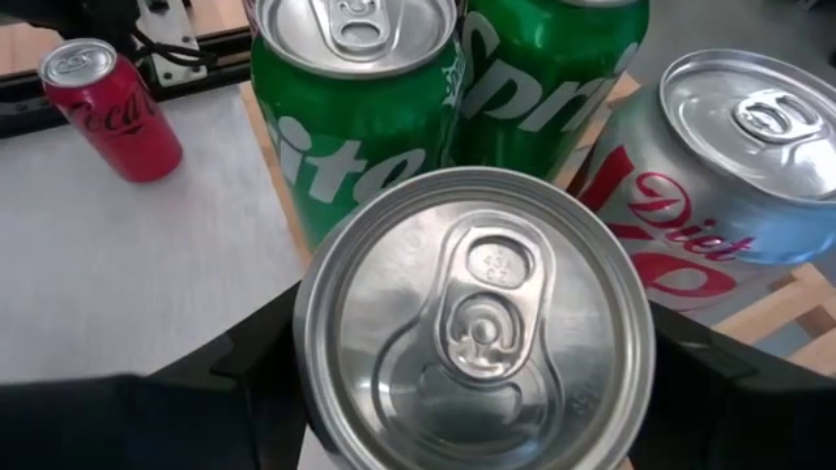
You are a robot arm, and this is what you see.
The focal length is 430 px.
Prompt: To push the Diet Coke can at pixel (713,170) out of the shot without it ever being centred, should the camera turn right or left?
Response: left

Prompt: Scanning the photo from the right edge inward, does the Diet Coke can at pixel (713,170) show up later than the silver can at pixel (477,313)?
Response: no

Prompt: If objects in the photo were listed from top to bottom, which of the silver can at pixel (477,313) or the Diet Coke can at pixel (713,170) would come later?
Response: the silver can

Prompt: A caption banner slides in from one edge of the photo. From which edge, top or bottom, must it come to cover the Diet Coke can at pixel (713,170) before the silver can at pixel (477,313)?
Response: top

